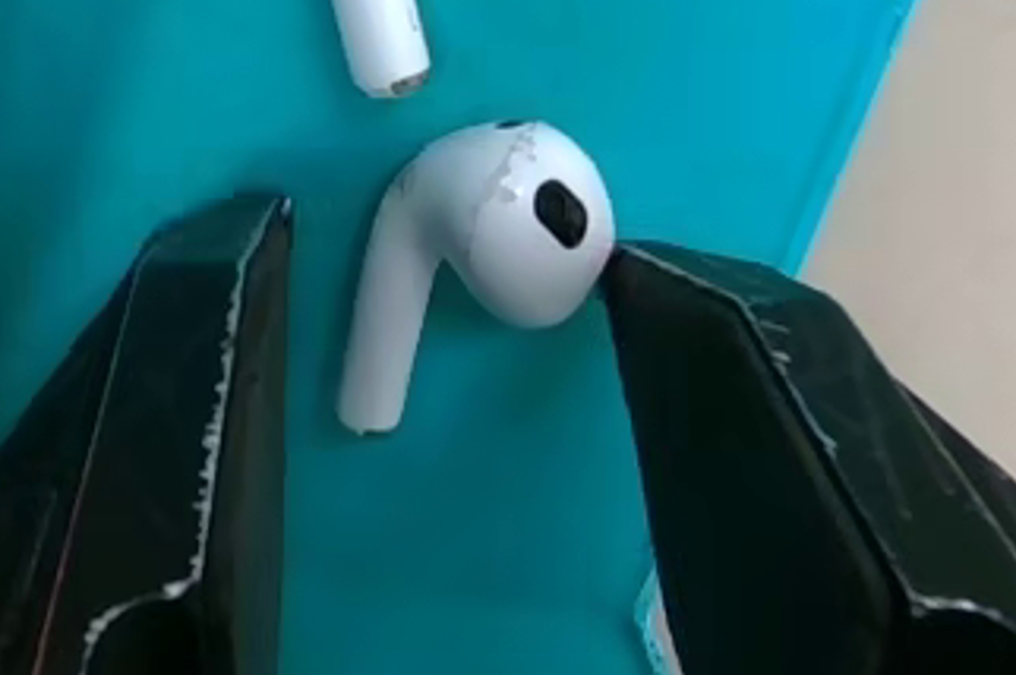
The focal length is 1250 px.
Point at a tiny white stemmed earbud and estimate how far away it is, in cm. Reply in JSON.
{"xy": [462, 250], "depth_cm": 9.3}
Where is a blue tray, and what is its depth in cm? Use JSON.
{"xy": [134, 11], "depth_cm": 9.6}
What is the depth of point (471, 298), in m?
0.106
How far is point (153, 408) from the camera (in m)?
0.069
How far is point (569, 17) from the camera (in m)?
0.103
